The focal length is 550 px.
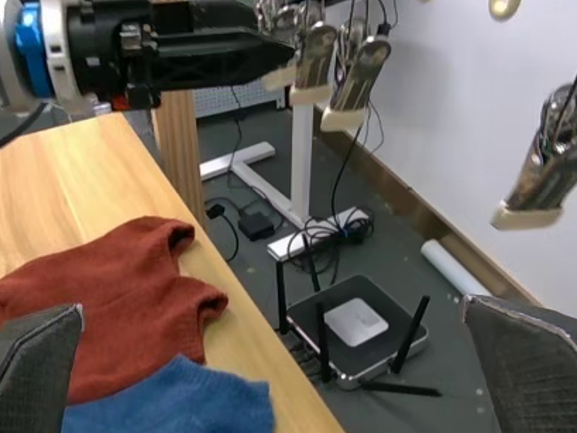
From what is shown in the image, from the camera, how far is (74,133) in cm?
68.8

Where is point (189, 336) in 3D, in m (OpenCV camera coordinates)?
(-0.074, 0.090, 0.406)

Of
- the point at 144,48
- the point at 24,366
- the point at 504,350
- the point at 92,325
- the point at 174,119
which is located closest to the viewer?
the point at 24,366

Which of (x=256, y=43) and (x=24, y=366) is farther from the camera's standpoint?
(x=256, y=43)

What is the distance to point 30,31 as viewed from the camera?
0.885ft

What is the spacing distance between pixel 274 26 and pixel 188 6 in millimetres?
54

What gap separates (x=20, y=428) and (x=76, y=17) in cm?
25.1

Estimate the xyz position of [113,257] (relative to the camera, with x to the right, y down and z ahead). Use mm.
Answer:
(-155, 36, 475)

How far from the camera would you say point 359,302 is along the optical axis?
3.933 ft

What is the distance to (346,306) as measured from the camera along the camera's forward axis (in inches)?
46.71

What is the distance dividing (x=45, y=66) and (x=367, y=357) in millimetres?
926

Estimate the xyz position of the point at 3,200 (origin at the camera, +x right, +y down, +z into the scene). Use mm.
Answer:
(-307, -18, 567)

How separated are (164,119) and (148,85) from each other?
34.8cm

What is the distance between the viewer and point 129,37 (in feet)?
0.899

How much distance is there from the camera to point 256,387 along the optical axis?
0.368m

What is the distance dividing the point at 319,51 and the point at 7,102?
169 millimetres

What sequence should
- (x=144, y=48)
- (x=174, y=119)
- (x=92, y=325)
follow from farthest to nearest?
(x=174, y=119) > (x=92, y=325) > (x=144, y=48)

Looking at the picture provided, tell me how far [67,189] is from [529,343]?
1.872 feet

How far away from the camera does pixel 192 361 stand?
1.258 feet

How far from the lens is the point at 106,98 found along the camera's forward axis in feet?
0.974

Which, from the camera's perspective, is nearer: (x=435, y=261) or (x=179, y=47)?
(x=179, y=47)

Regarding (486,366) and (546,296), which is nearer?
(486,366)

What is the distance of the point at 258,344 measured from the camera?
16.30 inches
